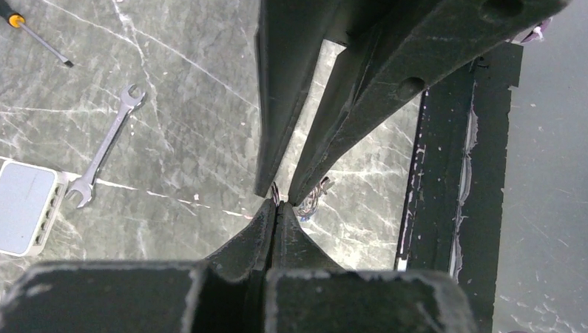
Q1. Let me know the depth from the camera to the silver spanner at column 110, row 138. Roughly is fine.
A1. 41 cm

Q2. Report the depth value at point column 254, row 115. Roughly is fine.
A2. 42 cm

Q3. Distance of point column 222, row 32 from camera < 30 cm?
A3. no

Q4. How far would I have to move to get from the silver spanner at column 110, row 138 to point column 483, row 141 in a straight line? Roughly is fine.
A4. 48 cm

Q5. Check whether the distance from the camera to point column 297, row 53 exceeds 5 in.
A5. no

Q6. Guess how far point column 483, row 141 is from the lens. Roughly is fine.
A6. 41 cm

